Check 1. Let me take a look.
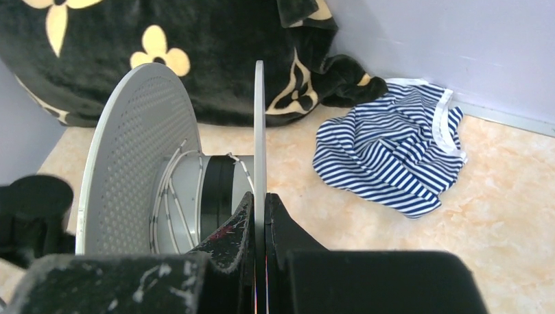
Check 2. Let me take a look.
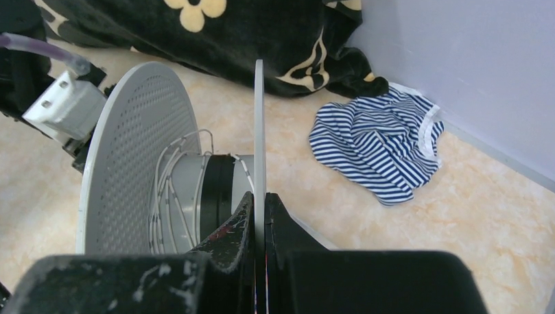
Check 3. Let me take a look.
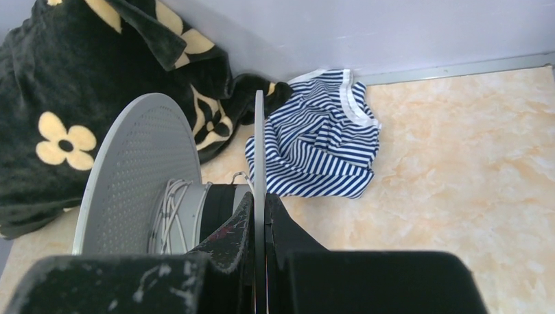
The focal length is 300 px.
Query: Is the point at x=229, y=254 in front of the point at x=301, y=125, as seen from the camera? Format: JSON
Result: {"estimate": true}
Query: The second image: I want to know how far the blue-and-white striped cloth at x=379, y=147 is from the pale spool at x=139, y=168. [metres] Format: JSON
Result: {"estimate_m": 0.446}
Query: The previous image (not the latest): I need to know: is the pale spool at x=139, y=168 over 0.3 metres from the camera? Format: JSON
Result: {"estimate": false}
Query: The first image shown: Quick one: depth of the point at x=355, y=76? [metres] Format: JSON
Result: {"estimate_m": 0.567}
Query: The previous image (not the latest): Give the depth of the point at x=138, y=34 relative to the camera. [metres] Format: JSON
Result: {"estimate_m": 0.515}
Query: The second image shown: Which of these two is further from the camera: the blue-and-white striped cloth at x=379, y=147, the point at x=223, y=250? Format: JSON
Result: {"estimate": "blue-and-white striped cloth at x=379, y=147"}
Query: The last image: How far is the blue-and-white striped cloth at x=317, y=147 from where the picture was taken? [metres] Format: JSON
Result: {"estimate_m": 0.491}
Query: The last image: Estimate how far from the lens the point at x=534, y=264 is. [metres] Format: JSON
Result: {"estimate_m": 0.381}
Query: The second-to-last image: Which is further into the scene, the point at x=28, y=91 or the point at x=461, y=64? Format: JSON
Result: {"estimate": "point at x=461, y=64"}
